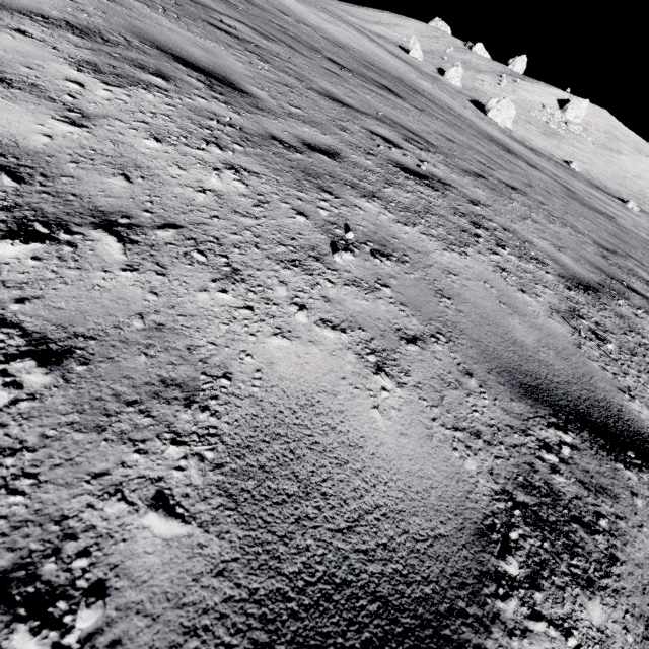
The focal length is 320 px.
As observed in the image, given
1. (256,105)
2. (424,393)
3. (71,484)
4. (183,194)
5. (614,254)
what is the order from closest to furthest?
(71,484) < (424,393) < (183,194) < (256,105) < (614,254)

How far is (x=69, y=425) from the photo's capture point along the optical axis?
76 cm

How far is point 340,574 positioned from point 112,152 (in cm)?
196

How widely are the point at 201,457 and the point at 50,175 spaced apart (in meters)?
1.34

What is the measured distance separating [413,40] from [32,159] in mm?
60511

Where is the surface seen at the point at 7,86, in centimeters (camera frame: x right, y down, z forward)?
(-160, -120, 163)

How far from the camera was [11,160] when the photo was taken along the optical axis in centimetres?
130

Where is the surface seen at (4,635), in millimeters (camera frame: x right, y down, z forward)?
(-529, 514, 537)

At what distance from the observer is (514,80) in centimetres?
5528

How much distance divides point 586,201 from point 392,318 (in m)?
19.7

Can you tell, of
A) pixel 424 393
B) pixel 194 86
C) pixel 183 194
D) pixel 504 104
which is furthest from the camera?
pixel 504 104

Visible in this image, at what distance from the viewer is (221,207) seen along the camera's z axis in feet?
5.28

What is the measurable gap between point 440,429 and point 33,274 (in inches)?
55.9

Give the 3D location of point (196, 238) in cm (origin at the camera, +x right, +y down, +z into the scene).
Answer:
(-54, -36, 138)

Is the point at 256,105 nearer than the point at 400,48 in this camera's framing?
Yes

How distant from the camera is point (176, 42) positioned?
3.32 m

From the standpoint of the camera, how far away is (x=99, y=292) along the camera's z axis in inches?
40.6

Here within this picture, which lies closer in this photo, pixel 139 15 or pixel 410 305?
pixel 410 305

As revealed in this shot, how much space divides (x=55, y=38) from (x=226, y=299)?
257 centimetres

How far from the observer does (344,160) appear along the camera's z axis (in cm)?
290

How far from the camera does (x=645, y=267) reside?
285 inches

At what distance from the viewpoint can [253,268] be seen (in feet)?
4.53

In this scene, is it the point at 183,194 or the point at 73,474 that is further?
the point at 183,194
